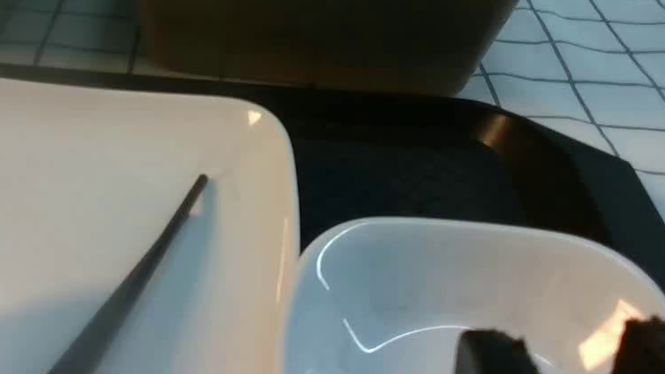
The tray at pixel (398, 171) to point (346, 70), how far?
roughly 74 mm
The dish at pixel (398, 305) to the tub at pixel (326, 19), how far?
roughly 157 mm
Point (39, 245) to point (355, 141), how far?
roughly 157 mm
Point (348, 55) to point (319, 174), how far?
roughly 77 mm
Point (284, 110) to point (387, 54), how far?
roughly 61 mm
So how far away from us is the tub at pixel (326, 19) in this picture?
roughly 393 mm
